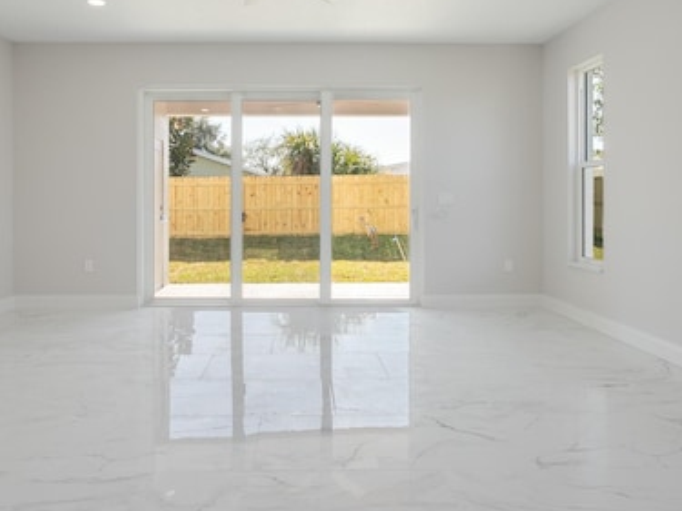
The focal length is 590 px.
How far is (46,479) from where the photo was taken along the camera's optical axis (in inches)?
85.3

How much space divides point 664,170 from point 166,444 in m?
3.47

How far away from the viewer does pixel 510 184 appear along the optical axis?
585cm

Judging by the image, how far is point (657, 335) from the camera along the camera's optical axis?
4113 millimetres

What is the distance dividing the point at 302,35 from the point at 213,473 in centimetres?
412

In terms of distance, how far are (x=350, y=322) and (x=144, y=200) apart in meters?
2.38

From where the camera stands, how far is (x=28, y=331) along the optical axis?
14.9ft

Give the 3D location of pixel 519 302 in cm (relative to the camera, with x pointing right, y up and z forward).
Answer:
(172, -44, 592)

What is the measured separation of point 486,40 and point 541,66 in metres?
0.63

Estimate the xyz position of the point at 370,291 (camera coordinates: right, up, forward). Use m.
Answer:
(0.28, -0.35, 5.97)

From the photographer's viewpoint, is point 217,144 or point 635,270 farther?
point 217,144

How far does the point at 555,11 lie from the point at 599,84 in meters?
0.77

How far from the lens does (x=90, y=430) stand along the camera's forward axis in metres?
2.63

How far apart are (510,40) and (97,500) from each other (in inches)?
205

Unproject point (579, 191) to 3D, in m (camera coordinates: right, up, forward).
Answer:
(2.09, 0.57, 5.31)

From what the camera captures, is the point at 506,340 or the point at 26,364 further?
the point at 506,340

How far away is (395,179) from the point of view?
585cm

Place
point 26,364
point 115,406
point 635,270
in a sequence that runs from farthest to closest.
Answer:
point 635,270 → point 26,364 → point 115,406

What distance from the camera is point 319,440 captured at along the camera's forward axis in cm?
257

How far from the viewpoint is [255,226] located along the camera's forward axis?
581 centimetres

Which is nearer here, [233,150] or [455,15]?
[455,15]

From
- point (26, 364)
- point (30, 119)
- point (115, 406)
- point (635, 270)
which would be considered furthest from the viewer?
point (30, 119)

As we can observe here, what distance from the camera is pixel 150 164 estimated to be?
5.71 metres
